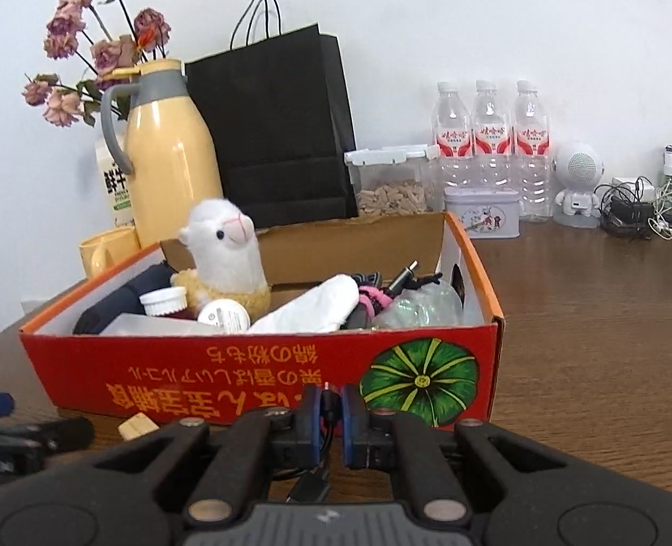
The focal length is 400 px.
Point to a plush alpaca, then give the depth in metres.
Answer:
[227,256], 0.291 metres

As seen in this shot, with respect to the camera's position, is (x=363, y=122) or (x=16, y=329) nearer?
(x=16, y=329)

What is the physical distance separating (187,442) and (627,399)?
0.25m

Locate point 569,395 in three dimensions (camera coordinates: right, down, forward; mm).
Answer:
(146, 74, 209)

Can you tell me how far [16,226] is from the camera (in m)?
0.97

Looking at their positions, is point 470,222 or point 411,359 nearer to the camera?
point 411,359

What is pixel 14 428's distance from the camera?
5.14 inches

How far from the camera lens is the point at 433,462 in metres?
0.07

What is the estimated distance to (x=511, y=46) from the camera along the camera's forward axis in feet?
1.72

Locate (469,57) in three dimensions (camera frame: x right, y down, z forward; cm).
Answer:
(21.4, -35.0, 55.2)

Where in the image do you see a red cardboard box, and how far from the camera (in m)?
[243, 368], 0.197 m

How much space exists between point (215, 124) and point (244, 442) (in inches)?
24.41

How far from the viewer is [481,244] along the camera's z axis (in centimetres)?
50.4

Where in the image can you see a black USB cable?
(310, 484)

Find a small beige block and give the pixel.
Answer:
[139,427]

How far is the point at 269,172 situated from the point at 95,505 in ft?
1.92

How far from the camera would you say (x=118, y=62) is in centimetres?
49.2

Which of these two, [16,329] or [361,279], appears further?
[16,329]

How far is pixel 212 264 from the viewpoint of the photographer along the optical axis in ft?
0.97

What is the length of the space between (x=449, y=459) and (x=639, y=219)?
0.61 m

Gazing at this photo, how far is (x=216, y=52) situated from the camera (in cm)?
64.6
